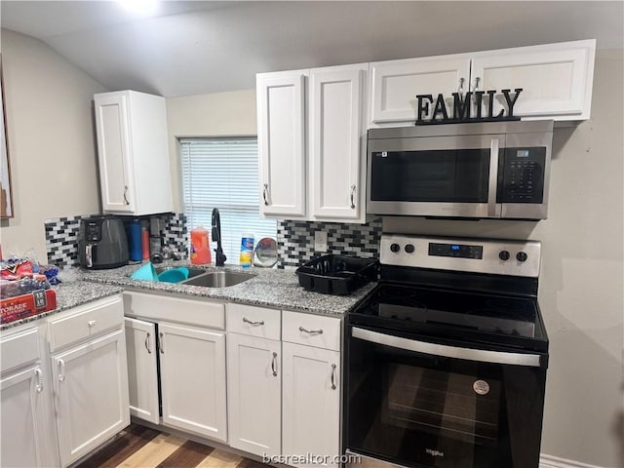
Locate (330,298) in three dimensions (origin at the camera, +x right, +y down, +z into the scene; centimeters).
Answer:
(9, 32, 206)

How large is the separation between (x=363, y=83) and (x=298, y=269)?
1.00 meters

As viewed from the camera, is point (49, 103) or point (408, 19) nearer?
point (408, 19)

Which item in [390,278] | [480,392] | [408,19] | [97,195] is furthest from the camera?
[97,195]

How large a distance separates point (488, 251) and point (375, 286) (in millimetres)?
601

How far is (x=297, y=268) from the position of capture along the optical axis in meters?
2.44

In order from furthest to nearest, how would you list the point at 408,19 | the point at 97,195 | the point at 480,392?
the point at 97,195 → the point at 408,19 → the point at 480,392

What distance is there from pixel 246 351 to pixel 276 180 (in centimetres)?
92

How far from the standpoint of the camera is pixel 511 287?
2076 mm

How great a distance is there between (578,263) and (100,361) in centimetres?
247

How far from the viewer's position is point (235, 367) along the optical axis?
2.17 metres

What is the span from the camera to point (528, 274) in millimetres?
2035

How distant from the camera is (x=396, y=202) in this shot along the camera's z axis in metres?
1.98

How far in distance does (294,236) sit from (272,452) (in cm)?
123

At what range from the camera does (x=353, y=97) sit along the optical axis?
6.84 feet

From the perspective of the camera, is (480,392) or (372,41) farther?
(372,41)

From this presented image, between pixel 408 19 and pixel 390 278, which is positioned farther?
pixel 390 278

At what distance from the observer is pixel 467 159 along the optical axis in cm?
183

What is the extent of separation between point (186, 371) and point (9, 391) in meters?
0.80

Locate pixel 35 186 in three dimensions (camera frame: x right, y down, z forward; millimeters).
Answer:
(-1686, -288, 2566)

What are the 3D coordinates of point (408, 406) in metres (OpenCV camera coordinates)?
(0.41, 0.73, 1.80)

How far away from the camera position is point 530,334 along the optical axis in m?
1.63

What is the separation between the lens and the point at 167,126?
2.96 metres
